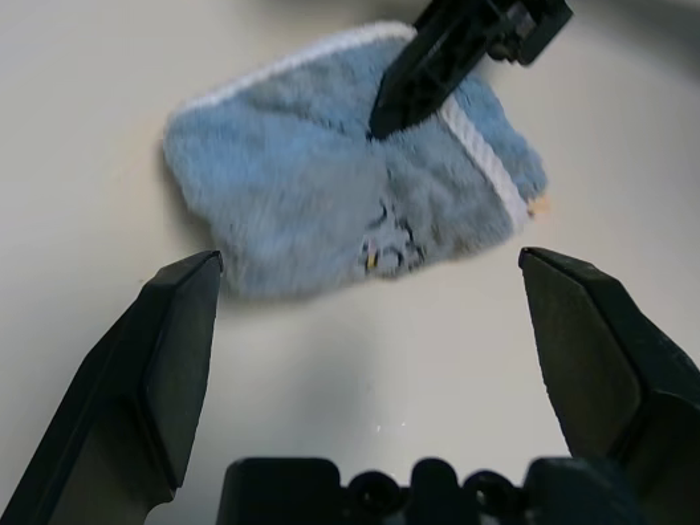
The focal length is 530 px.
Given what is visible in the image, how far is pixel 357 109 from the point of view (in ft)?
0.743

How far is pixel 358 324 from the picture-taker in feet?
0.714

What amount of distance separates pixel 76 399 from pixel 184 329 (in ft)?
0.084

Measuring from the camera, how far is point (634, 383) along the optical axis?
7.7 cm

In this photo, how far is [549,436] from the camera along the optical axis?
0.214 metres

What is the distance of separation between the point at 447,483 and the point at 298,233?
0.153 metres

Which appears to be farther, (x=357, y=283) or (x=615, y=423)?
(x=357, y=283)

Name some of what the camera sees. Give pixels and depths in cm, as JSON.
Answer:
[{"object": "rag", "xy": [346, 192], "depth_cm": 21.6}]

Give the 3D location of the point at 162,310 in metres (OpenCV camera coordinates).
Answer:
(-0.033, 0.009, 0.093)

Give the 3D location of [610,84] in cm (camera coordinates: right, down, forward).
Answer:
(15.3, -10.5, 30.8)

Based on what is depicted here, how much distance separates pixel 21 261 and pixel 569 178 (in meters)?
0.256

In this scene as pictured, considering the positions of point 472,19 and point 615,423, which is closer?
point 615,423

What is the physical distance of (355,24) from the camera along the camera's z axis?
289mm

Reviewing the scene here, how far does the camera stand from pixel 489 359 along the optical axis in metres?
0.222

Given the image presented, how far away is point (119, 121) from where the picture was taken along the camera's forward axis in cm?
23.4

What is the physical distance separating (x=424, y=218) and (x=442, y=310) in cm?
4.1

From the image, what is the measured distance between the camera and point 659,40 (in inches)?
13.05

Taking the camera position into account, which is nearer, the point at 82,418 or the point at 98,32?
the point at 82,418
